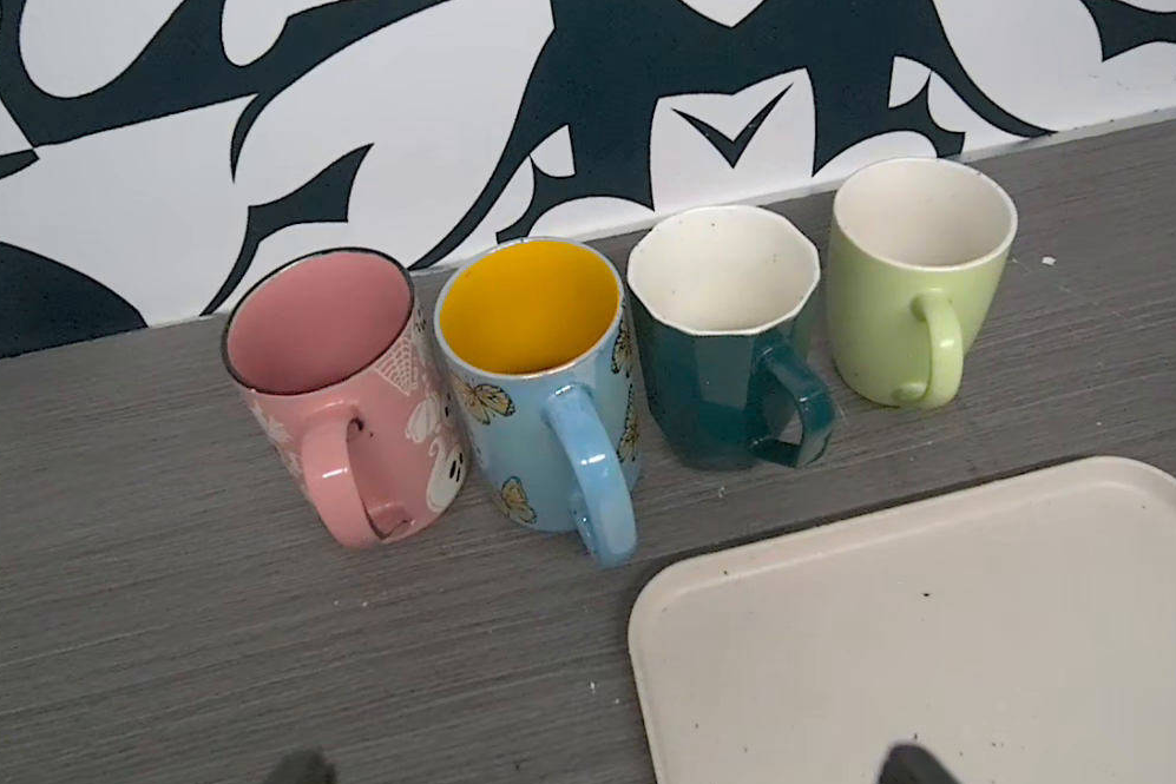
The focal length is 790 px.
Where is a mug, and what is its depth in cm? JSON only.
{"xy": [721, 265], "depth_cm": 39.1}
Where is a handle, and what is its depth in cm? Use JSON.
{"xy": [571, 413], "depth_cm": 31.9}
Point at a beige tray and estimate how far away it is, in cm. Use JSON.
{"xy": [1043, 624], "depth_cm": 34.5}
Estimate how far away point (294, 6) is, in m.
0.468
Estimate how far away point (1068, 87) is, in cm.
59.5
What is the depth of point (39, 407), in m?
0.507
